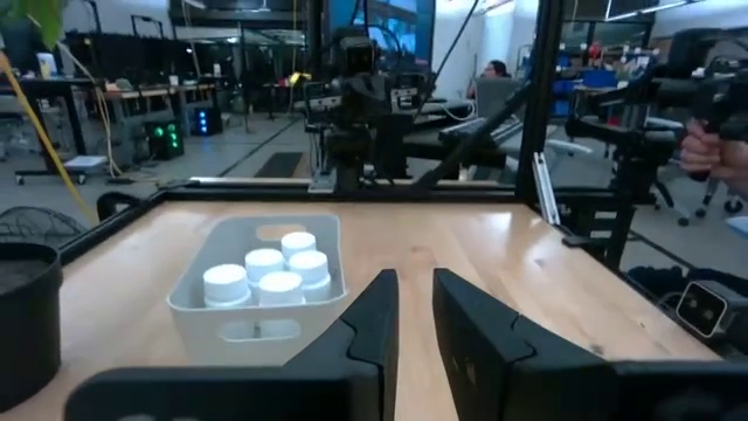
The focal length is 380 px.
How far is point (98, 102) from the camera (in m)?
3.50
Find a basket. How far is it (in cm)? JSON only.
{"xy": [216, 329], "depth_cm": 28.0}
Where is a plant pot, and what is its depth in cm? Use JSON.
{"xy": [29, 261], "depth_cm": 32.2}
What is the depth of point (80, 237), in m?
0.52
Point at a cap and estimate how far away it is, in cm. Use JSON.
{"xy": [307, 263], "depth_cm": 35.3}
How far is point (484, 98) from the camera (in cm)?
180.2
